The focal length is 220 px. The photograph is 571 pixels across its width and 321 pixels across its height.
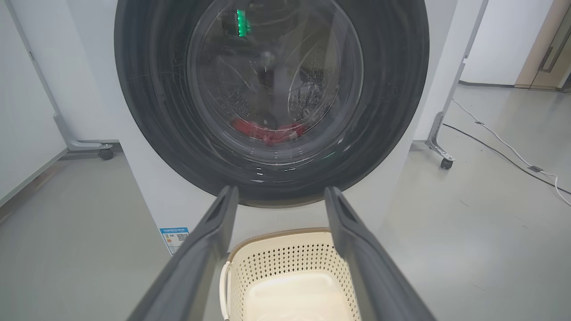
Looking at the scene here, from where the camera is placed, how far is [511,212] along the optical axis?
2.454 feet

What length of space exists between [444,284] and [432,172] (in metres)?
0.553

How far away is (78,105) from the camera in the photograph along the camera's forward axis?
0.841 meters

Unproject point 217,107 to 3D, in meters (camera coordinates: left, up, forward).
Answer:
(0.126, 0.092, 0.413)

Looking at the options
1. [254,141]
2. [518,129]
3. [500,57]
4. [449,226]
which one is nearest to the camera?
[254,141]

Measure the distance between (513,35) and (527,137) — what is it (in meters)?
1.785

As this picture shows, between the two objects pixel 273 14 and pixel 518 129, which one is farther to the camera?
pixel 518 129

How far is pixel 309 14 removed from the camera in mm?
330

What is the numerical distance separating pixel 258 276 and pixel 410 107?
46.4cm

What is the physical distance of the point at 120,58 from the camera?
27.5 cm

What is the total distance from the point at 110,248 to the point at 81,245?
0.088m

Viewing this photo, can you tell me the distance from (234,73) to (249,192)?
0.220 meters

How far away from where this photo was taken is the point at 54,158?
2.809ft

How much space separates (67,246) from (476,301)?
1.050 meters

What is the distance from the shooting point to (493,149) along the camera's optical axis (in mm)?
1167

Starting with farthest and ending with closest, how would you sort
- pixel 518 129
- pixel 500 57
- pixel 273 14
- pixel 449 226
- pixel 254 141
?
1. pixel 500 57
2. pixel 518 129
3. pixel 449 226
4. pixel 254 141
5. pixel 273 14

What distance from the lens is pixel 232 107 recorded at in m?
0.437

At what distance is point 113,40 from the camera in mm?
295

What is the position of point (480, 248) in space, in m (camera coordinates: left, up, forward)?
(-0.571, -0.266, 0.618)

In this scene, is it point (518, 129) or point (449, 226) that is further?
point (518, 129)

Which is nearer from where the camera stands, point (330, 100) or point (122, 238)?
point (330, 100)

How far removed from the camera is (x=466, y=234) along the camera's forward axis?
66.2 cm

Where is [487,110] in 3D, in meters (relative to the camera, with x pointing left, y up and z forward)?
(-1.720, 0.391, 1.797)
